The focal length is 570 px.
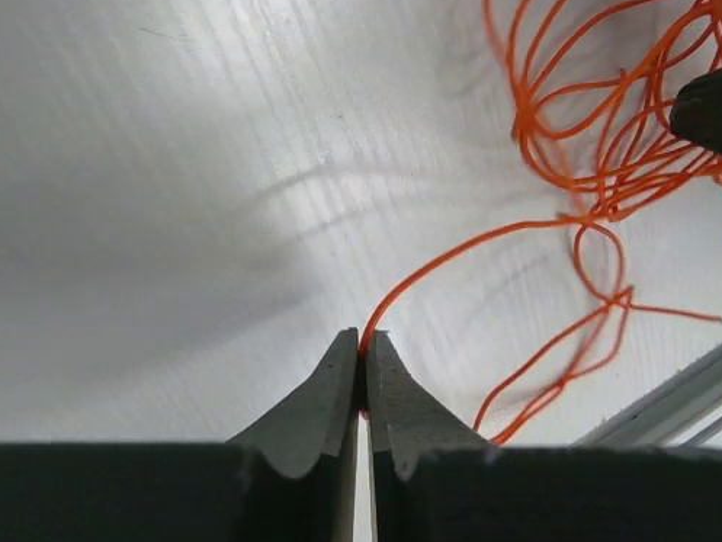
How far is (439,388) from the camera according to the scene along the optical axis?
20.5 centimetres

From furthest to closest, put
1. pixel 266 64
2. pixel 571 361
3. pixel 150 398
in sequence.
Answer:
1. pixel 571 361
2. pixel 150 398
3. pixel 266 64

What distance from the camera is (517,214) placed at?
186mm

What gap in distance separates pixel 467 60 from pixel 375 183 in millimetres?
42

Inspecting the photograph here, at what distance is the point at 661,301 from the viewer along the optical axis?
234 millimetres

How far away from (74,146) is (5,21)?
0.090 ft

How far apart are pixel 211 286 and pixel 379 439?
0.296ft

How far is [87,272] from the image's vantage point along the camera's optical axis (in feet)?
0.464

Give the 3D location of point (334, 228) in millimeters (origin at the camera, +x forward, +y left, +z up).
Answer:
(163, 8, 12)

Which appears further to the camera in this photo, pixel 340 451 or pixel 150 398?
pixel 150 398

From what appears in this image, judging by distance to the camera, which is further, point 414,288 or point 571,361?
point 571,361

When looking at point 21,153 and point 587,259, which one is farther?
point 587,259

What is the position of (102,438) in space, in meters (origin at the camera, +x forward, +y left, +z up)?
(0.161, 0.075, -0.048)

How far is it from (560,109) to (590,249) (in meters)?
0.055

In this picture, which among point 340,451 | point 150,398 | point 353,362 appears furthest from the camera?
point 150,398

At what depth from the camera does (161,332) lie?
0.155m

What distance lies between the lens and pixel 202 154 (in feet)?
0.463

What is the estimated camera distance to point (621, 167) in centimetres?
19.4

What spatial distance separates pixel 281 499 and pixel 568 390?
8.52 inches

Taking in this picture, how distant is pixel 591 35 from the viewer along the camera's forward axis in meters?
0.170

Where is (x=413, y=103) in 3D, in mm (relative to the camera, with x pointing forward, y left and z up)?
(157, -14, 46)

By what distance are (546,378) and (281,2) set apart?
6.60 inches

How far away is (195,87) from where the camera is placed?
0.442 feet
